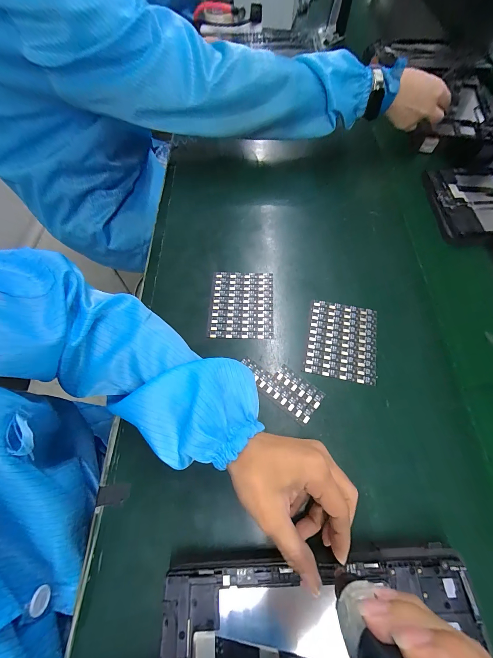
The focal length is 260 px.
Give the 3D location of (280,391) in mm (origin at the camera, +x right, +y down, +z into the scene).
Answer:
(39, 72, 304)

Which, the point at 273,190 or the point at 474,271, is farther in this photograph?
the point at 273,190

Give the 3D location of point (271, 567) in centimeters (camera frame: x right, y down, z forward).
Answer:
(2.1, 19.7, 21.9)

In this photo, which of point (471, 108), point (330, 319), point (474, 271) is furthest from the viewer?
point (471, 108)

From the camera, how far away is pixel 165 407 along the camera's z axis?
24.5 centimetres

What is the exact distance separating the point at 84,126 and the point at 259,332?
19.33 inches

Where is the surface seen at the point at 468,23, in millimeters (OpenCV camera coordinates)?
(710, -975, 843)

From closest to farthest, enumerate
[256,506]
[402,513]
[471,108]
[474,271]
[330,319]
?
[256,506] < [402,513] < [330,319] < [474,271] < [471,108]

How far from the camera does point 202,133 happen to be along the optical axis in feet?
1.525

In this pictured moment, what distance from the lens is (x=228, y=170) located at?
1.711 feet

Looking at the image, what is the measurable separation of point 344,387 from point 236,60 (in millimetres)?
495

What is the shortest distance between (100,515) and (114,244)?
56.9cm

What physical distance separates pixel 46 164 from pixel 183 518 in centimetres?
62.4

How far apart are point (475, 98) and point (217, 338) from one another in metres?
0.767

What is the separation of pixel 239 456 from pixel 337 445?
4.65 inches

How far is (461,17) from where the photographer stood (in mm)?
840

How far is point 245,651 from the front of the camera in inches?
7.85

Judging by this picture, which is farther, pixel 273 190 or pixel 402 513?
pixel 273 190

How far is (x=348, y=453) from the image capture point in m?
0.278

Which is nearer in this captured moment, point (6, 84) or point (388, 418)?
point (388, 418)

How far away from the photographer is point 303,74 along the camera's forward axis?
0.404 m

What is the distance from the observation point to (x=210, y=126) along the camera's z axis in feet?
1.452

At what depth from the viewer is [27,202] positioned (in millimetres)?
586
